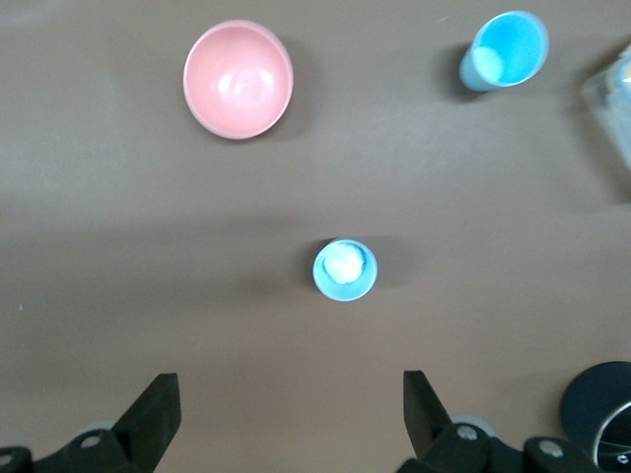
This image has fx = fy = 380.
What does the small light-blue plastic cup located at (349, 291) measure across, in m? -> Best guess: 0.085 m.
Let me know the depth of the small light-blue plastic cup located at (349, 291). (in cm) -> Depth: 51.5 cm.
